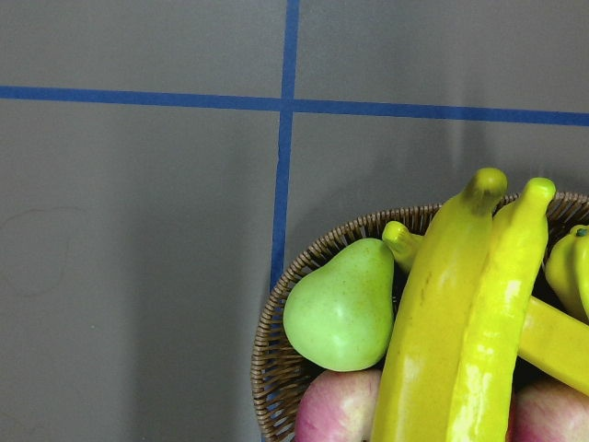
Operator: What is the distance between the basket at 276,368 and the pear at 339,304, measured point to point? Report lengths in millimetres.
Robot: About 87 mm
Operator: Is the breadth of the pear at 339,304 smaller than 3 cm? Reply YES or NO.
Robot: NO
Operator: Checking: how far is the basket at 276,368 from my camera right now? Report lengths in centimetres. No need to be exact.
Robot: About 31 cm
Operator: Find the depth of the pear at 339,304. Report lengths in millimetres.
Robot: About 254 mm
